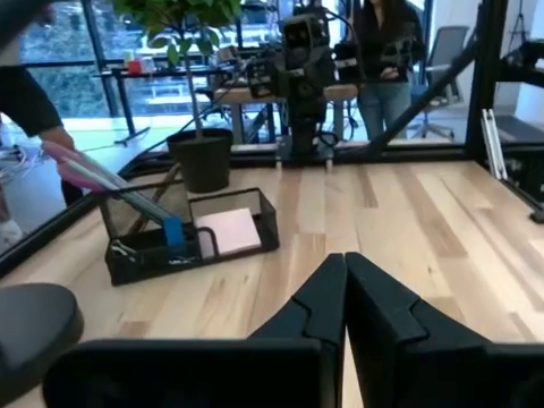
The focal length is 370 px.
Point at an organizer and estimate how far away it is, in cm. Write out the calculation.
Position in the image: (141, 256)
Opposite edges: (108, 239), (275, 210)
Span in the image = √((275 − 108)² + (239 − 210)²) = 169 px
Physical span ≈ 20.7 cm
Distance = focal length × physical span ÷ span in the image = 370 × 20.7 ÷ 169 = 45.3 cm
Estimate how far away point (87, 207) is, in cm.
62.4
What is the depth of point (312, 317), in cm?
6.7
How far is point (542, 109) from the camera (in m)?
4.148
